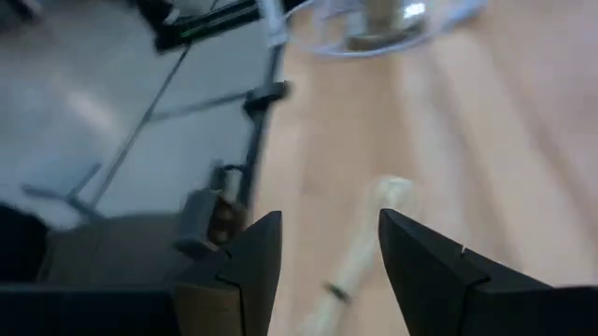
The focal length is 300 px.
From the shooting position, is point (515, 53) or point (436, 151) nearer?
point (436, 151)

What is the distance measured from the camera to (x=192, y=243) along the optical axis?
212 mm

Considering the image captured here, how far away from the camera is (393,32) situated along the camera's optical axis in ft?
1.103

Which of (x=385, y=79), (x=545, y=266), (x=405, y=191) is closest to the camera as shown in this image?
(x=545, y=266)

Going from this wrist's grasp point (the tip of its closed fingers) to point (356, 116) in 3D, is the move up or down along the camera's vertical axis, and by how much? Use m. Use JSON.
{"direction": "up", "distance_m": 0.068}

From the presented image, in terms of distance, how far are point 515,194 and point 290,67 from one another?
0.289 meters

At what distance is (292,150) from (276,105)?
0.271 feet

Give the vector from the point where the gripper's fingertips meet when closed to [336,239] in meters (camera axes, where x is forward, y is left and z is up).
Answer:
(0.108, -0.015, -0.032)

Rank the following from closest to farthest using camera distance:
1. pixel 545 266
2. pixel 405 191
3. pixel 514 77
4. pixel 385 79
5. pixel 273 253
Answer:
1. pixel 273 253
2. pixel 545 266
3. pixel 405 191
4. pixel 514 77
5. pixel 385 79

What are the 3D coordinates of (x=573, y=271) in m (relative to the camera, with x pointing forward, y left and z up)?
(0.157, -0.142, -0.054)

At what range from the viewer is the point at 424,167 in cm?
22.7

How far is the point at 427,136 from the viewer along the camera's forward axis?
24.3 centimetres

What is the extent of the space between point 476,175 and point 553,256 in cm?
6.4

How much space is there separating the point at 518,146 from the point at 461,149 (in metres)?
0.036

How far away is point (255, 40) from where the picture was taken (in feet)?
1.618

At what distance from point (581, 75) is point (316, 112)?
0.705 feet

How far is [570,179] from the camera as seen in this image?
0.184 meters

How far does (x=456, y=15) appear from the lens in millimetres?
325

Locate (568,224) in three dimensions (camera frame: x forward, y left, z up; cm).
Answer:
(17.0, -15.1, -3.2)

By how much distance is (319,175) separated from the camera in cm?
26.0

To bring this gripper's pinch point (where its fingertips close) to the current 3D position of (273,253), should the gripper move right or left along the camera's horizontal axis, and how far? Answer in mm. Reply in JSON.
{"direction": "left", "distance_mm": 19}

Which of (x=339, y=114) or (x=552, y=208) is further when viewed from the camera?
(x=339, y=114)

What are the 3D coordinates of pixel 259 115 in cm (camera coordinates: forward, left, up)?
(35.2, 4.9, 6.2)

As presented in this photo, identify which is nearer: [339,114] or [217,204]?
[217,204]

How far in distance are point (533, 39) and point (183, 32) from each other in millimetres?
557

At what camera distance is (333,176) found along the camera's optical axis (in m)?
0.254

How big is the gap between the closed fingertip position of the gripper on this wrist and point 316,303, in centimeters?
10.9
